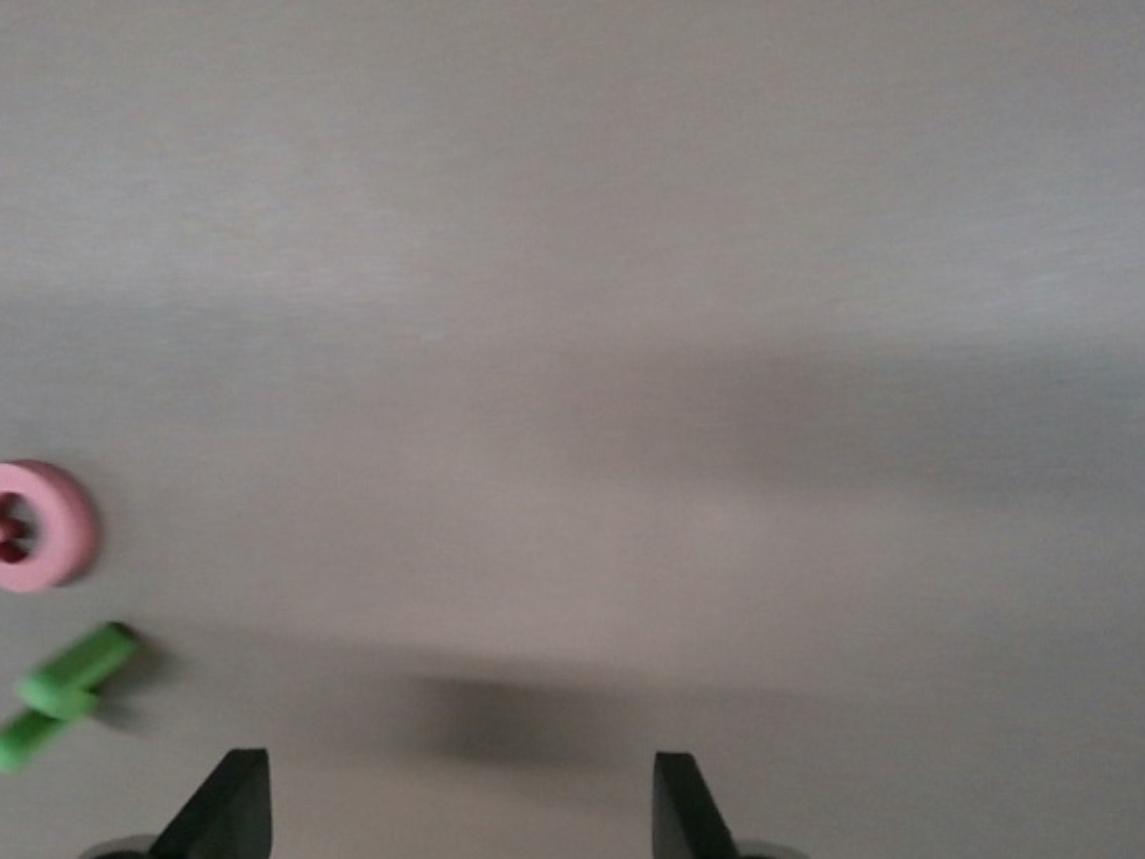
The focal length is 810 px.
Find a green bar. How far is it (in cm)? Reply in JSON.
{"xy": [59, 688], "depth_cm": 18.5}
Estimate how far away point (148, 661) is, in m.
0.21
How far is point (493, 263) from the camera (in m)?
0.17
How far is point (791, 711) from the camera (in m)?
0.19
